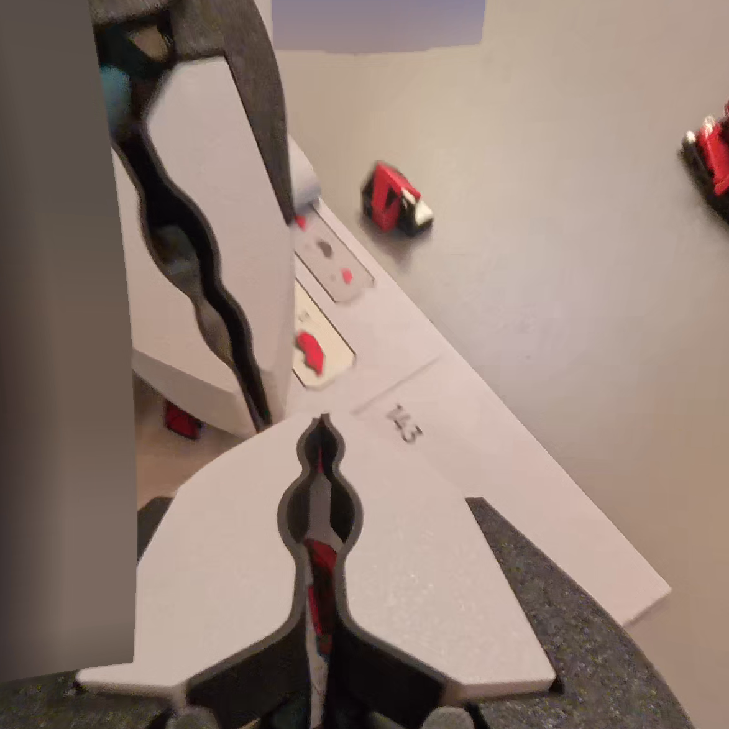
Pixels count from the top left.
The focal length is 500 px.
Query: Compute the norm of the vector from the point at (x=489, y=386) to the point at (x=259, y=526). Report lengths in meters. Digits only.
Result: 0.100
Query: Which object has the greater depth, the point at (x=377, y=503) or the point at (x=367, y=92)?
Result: point at (x=367, y=92)
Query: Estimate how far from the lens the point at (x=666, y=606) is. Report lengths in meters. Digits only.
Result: 0.128
